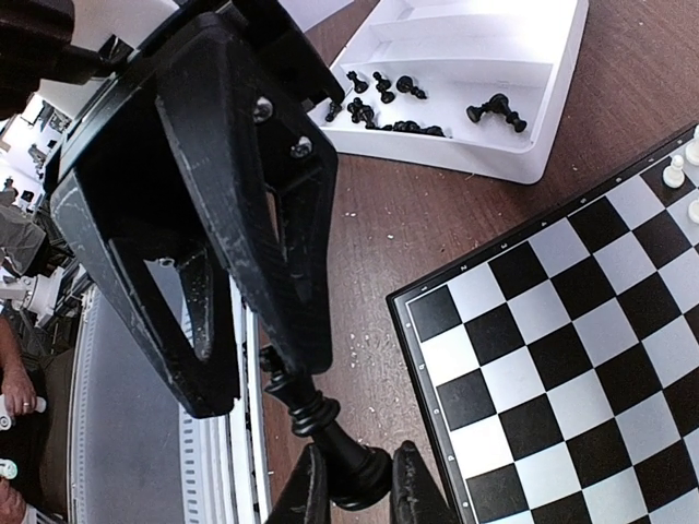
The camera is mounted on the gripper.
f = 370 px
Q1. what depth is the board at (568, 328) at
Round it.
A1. 19 cm

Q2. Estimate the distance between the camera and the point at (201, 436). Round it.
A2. 33 cm

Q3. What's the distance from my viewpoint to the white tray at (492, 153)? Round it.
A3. 25 cm

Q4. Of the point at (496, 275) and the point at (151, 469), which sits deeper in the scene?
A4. The point at (151, 469)

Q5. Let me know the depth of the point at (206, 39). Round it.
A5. 7 cm

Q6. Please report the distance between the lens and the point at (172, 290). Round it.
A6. 47 cm

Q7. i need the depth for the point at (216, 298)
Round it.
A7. 11 cm

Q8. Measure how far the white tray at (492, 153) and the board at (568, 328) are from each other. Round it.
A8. 13 cm

